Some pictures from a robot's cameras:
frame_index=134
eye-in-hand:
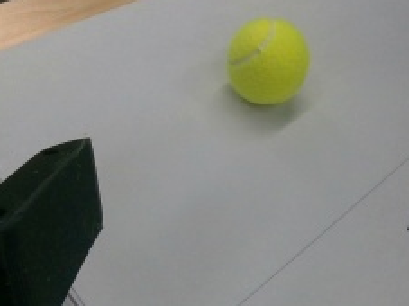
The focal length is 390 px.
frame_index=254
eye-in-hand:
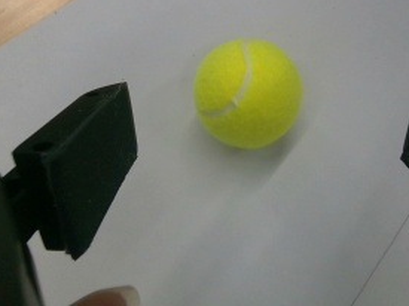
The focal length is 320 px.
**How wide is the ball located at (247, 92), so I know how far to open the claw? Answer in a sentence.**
I'd say 6.2 cm.

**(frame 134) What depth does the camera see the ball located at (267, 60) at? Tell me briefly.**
28.3 cm from the camera.

